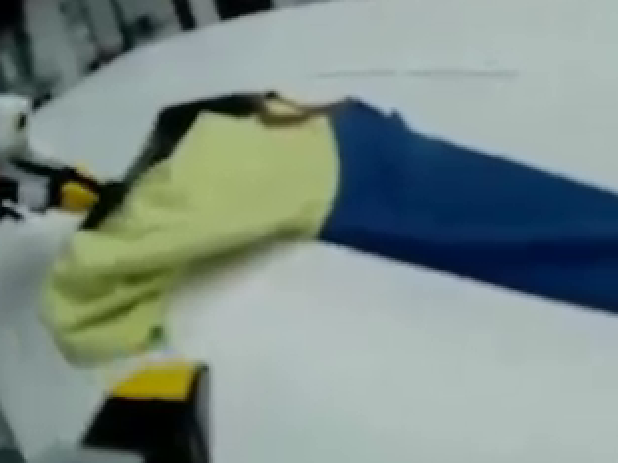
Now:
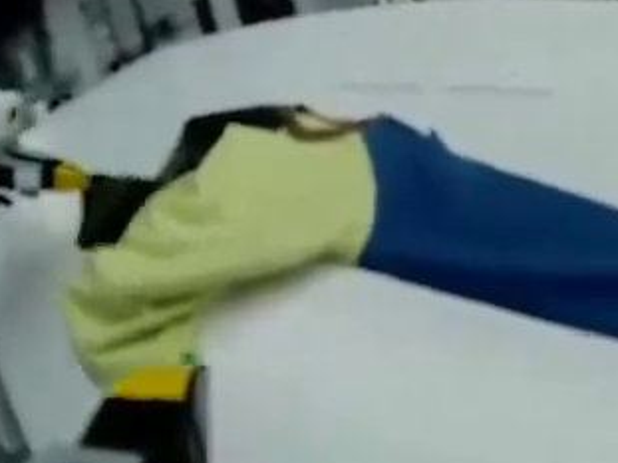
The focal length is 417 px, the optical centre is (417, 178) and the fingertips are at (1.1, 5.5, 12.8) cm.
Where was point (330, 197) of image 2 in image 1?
[295, 178]
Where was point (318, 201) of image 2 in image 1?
[283, 182]
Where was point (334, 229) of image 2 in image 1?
[296, 206]
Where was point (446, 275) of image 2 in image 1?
[407, 247]
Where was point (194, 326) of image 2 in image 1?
[162, 302]
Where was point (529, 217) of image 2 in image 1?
[490, 191]
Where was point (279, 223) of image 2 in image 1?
[245, 203]
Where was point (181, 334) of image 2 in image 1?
[151, 310]
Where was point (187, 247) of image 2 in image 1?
[158, 228]
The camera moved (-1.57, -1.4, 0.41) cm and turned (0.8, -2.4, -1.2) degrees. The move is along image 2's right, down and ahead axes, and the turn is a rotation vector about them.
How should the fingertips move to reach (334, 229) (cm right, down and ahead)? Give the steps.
Same point in image 1: (296, 206)
Lens distortion: small
Corrected for the turn = (296, 206) rotated by (-0.8, 2.4, 1.2) degrees = (314, 209)
Disparity in x = 314 - 334 = -20 px
Pixels from centre = 314 - 417 = -103 px
Depth = (focal length * move right - pixels from centre * move ahead) / disparity = (417 * (-1.57) - (-103) * 0.41) / (-20) = (-654.69 - (-42.23)) / (-20) = -612.46 / (-20) = 30.6 cm
Right of the camera = (x - centre x) * depth / focal length = (334 - 417) * 30.6 / 417 = -6.1 cm
Down from the camera = (y - centre y) * depth / focal length = (229 - 178) * 30.6 / 417 = 3.7 cm
Offset = (right, down, depth) - fingertips = (-6.1, 3.7, 30.6) - (1.1, 5.5, 12.8) = (-7.2, -1.8, 17.8) cm
Between the fingers? no
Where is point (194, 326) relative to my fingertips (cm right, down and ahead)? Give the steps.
Same point in image 1: (162, 302)
Lens distortion: too large to triangulate
Depth by eye ~ 24.9 cm
Right of the camera ~ -15.7 cm
Down from the camera ~ 10.4 cm
Offset = (right, down, depth) - fingertips = (-15.7, 10.4, 24.9) - (1.1, 5.5, 12.8) = (-16.8, 4.9, 12.1) cm
Between the fingers? no
